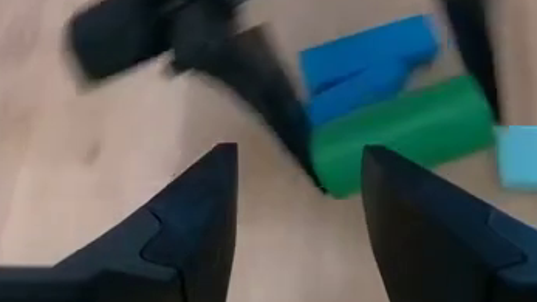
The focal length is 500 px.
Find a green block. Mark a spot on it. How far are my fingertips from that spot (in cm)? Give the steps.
Where the fingertips would meet: pixel (299, 175), depth ≈ 11.0 cm
Green block: pixel (432, 123), depth ≈ 17.0 cm
Ahead = object depth − fingertip depth = 17.0 − 11.0 = 6.0 cm
Right of the fingertips ≈ 5.1 cm
Down from the fingertips ≈ -0.7 cm
Distance = √(ahead² + right² + down²) = √(6.0² + 5.1² + (-0.7)²) = 7.9 cm
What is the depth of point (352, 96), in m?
0.221
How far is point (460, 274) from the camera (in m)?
0.066
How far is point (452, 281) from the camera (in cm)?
6.8
